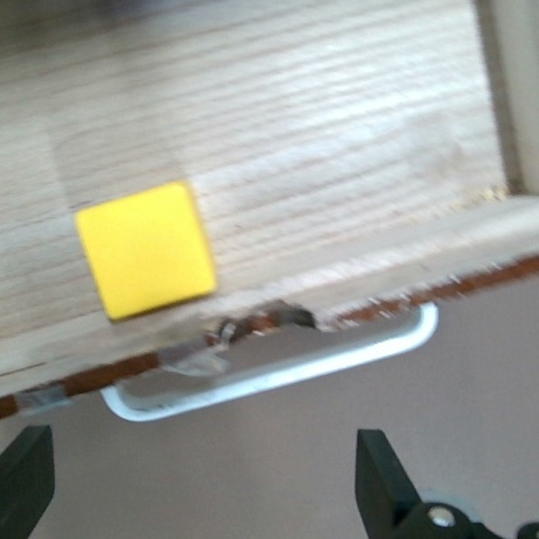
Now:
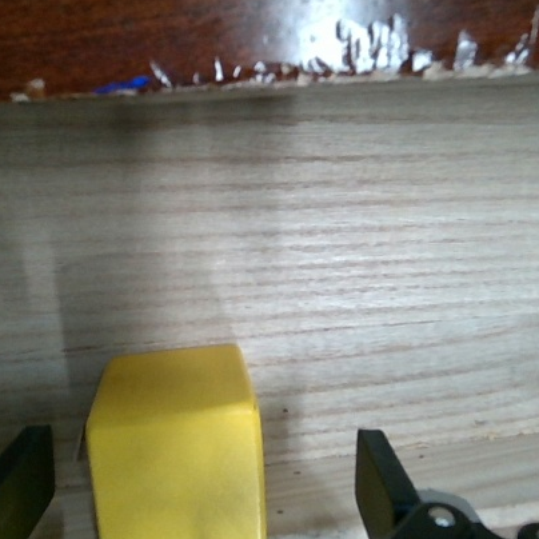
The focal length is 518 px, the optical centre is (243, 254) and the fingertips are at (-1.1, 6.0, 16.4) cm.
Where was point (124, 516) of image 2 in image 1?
[114, 278]
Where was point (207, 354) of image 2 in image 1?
[165, 186]
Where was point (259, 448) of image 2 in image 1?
[196, 216]
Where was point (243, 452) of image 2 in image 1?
[185, 218]
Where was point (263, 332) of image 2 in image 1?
[206, 168]
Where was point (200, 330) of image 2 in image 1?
[160, 174]
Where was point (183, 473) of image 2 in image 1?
[146, 240]
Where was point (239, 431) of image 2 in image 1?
[179, 202]
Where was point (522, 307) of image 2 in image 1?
[404, 110]
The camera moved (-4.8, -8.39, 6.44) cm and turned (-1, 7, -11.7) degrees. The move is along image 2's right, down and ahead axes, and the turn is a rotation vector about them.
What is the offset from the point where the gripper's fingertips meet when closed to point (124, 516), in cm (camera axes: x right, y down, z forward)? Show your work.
Same point in image 1: (114, 278)
Lens distortion: small
Without the rotation = (114, 278) rotated by (1, -7, 11.7) degrees = (43, 235)
Parallax in y = 235 − 516 = -281 px
Pixels from centre = 235 − 254 = -19 px
Depth = (focal length × move down − pixels from centre × move ahead) / parallax = (518 × (-8.39) − (-19) × 6.44) / (-281) = (-4346.02 − (-122.36)) / (-281) = -4223.66 / (-281) = 15.0 cm
Right of the camera = (x − centre x) × depth / focal length = (124 − 243) × 15.0 / 518 = -3.4 cm
Down from the camera = (y − centre y) × depth / focal length = (516 − 254) × 15.0 / 518 = 7.6 cm
From the fingertips = (right, down, depth) − fingertips = (-3.4, 7.6, 15.0) − (-1.1, 6.0, 16.4) = (-2.3, 1.6, -1.4) cm
Would the fingertips close on that exact spot? maybe
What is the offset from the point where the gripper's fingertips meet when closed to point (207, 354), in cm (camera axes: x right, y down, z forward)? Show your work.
Same point in image 1: (165, 186)
Lens distortion: small
Without the rotation = (165, 186) rotated by (1, -7, 11.7) degrees = (116, 154)
Parallax in y = 154 − 354 = -200 px
Pixels from centre = 154 − 254 = -100 px
Depth = (focal length × move down − pixels from centre × move ahead) / parallax = (518 × (-8.39) − (-100) × 6.44) / (-200) = (-4346.02 − (-644)) / (-200) = -3702.02 / (-200) = 18.5 cm
Right of the camera = (x − centre x) × depth / focal length = (207 − 243) × 18.5 / 518 = -1.3 cm
Down from the camera = (y − centre y) × depth / focal length = (354 − 254) × 18.5 / 518 = 3.6 cm
From the fingertips = (right, down, depth) − fingertips = (-1.3, 3.6, 18.5) − (-1.1, 6.0, 16.4) = (-0.2, -2.4, 2.1) cm
Would the fingertips close on that exact spot? no
